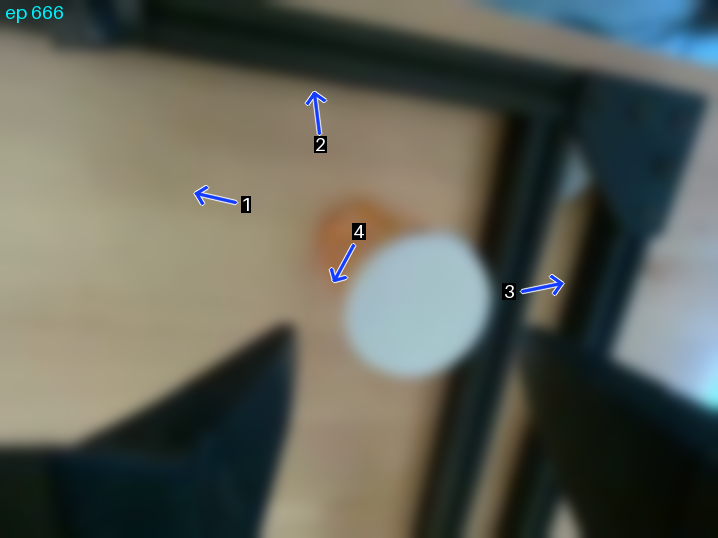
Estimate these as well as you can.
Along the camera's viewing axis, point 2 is 17.5 centimeters out.
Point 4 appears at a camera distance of 17.7 centimeters.
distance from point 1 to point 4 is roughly 5.9 centimeters
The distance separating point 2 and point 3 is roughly 14.8 centimeters.
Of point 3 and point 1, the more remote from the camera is point 3.
